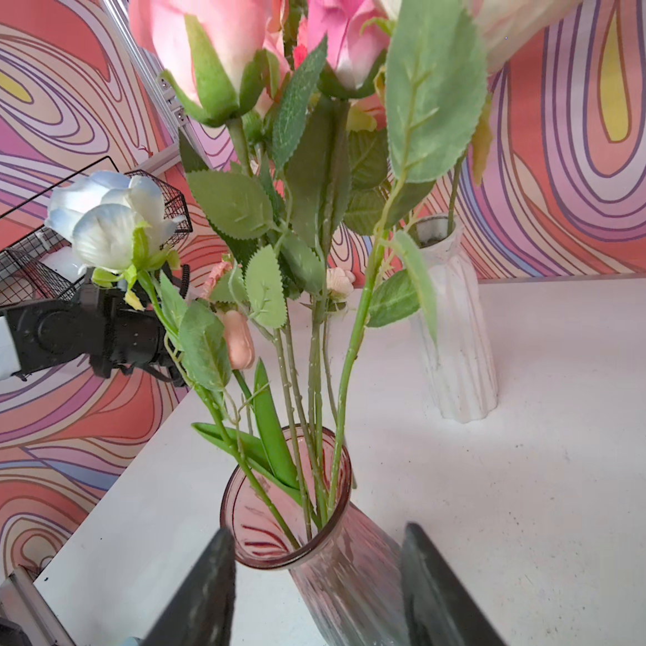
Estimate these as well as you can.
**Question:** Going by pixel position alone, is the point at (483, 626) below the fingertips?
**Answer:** Yes.

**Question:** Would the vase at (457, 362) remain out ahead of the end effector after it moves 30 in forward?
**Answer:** No.

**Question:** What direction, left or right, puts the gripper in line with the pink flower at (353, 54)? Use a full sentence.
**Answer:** Relative to my fingers, the pink flower at (353, 54) is on my right.

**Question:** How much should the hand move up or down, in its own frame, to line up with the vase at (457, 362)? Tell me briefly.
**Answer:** Move 5.1 in down.

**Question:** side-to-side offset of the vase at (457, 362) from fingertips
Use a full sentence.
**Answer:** Centering the tool tip on the vase at (457, 362) calls for a sideways translation of 6.6 in to the right.

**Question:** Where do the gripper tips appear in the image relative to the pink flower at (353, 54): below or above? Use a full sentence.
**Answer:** In the image, the gripper tips are below the pink flower at (353, 54).

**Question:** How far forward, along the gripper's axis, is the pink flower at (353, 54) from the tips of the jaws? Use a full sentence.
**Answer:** Ignoring sideways offset, the pink flower at (353, 54) is ahead of the fingertips along the gripper's axis by 4.9 in.

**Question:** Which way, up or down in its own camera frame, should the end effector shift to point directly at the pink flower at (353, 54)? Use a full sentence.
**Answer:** As shown by the wrist cam, the gripper reaches the pink flower at (353, 54) in aim by moving up.

